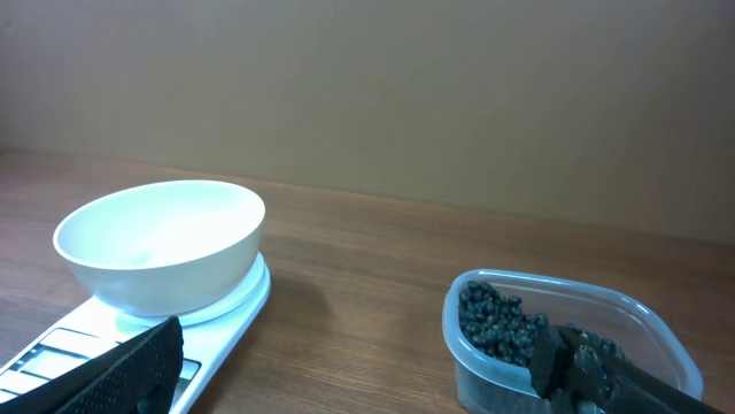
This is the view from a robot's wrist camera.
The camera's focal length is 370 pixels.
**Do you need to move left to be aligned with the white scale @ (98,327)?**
yep

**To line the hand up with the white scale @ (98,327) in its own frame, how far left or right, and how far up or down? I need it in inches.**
left by 8.9 inches; down by 6.0 inches

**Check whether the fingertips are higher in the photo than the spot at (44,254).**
nope

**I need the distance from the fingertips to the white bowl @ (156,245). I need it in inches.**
around 14.4 inches

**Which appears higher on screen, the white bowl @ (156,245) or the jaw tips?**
the white bowl @ (156,245)

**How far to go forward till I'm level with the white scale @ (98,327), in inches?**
around 6.6 inches

